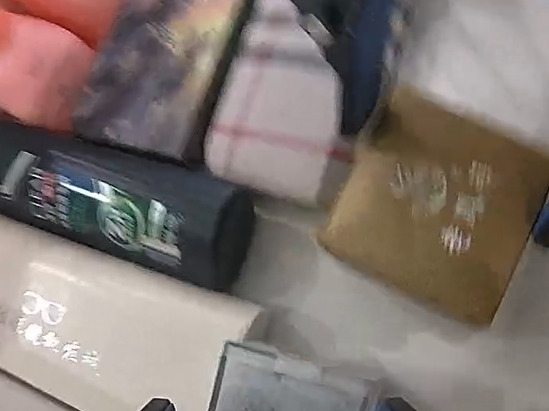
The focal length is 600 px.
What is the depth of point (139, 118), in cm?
22.7
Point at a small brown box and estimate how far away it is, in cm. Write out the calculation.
Pixel: (434, 212)
Endpoints: (354, 165), (524, 245)
Apparent size = sqrt((524 - 354)^2 + (245 - 165)^2) = 188 px
Actual size: about 5.8 cm
Distance from the camera = focal length * actual size / apparent size = 600 * 5.8 / 188 = 18.5 cm
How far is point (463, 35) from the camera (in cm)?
21.8
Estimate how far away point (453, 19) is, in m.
0.220
